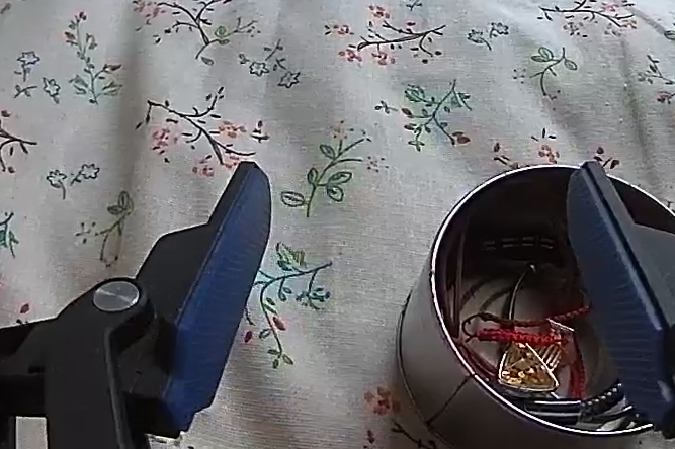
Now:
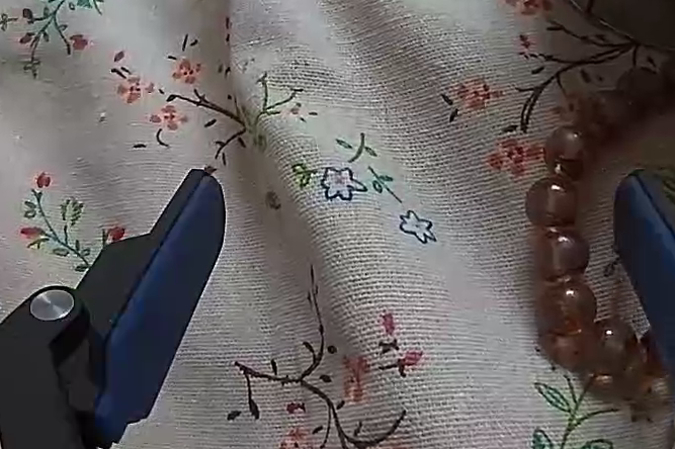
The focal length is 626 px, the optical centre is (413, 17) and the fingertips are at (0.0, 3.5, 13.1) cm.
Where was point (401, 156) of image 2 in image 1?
out of view
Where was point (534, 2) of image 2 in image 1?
[387, 402]
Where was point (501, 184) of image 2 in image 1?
out of view
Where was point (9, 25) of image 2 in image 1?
out of view
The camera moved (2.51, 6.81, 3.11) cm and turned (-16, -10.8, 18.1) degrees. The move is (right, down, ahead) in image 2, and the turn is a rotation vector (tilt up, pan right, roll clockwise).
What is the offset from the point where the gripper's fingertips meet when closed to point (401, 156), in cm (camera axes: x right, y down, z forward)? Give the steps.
Same point in image 1: out of view, so can't triangulate
Depth ≈ 14.7 cm
Right of the camera = (x − centre x) × depth / focal length = (401 − 413) × 14.7 / 626 = -0.3 cm
Down from the camera = (y − centre y) × depth / focal length = (156 − 17) × 14.7 / 626 = 3.3 cm
Offset = (right, down, depth) − fingertips = (-0.3, 3.3, 14.7) − (0.0, 3.5, 13.1) = (-0.3, -0.2, 1.6) cm
Between the fingers? no
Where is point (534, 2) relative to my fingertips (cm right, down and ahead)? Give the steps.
Same point in image 1: (387, 402)
Lens distortion: too large to triangulate
Depth ≈ 16.4 cm
Right of the camera = (x − centre x) × depth / focal length = (534 − 413) × 16.4 / 626 = 3.2 cm
Down from the camera = (y − centre y) × depth / focal length = (2 − 17) × 16.4 / 626 = -0.4 cm
Offset = (right, down, depth) − fingertips = (3.2, -0.4, 16.4) − (0.0, 3.5, 13.1) = (3.2, -3.9, 3.3) cm
Between the fingers? no
